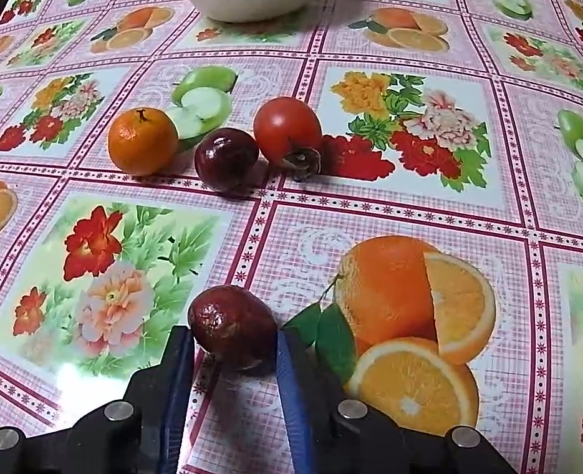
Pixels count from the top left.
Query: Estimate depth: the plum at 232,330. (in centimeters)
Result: 11 centimeters.
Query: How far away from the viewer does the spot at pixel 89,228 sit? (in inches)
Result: 7 inches.
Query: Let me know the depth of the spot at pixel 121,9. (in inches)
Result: 13 inches.
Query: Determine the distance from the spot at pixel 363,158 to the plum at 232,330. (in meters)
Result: 0.11 meters.
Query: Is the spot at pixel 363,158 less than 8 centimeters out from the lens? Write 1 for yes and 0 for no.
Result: 0
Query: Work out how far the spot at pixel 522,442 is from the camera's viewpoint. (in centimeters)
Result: 10 centimeters.
